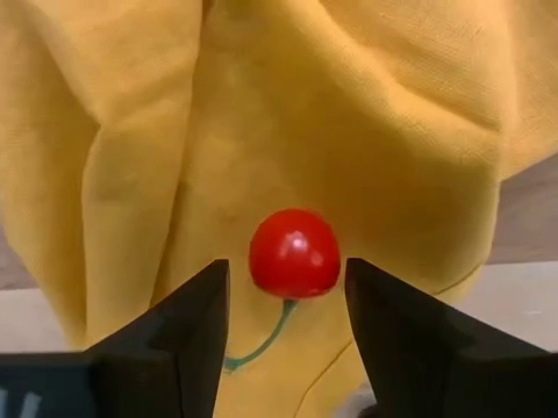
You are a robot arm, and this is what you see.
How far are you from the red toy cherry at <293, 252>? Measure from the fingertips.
Estimated at 0.6 in.

